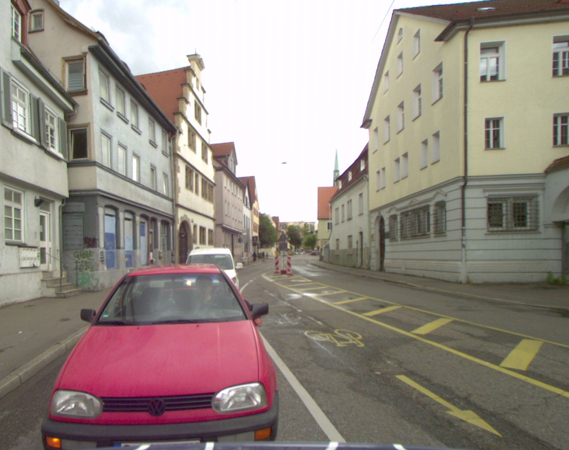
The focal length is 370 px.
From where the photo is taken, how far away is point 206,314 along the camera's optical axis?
13.2 feet

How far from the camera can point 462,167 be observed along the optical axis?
17.5m

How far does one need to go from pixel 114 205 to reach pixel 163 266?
6.92 meters

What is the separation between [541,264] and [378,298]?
8.39 m

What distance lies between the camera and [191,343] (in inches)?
117

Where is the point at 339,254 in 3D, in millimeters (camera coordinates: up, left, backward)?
(-3223, -5192, -39869)

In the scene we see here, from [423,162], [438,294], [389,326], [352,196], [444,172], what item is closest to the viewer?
[389,326]

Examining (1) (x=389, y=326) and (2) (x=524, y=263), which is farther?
(2) (x=524, y=263)

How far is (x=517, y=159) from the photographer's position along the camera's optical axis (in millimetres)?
17688

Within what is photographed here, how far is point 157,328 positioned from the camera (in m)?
3.99

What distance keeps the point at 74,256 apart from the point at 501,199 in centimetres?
1775

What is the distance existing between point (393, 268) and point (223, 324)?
2191 centimetres

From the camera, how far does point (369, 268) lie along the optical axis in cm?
2949

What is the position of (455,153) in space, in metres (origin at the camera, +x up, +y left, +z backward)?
(2.96, -6.97, -18.02)

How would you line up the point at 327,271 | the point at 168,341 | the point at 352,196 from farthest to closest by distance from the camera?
the point at 352,196, the point at 327,271, the point at 168,341

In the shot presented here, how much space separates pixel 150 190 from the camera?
1905cm

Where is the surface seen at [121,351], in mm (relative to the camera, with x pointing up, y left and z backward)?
(-1038, 1357, -2738)

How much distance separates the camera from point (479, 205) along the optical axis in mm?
17628

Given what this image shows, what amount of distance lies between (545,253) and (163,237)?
18.4 meters

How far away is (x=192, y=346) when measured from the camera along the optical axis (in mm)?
2879

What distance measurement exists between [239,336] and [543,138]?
18.6 m

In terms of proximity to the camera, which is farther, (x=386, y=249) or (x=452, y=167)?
(x=386, y=249)
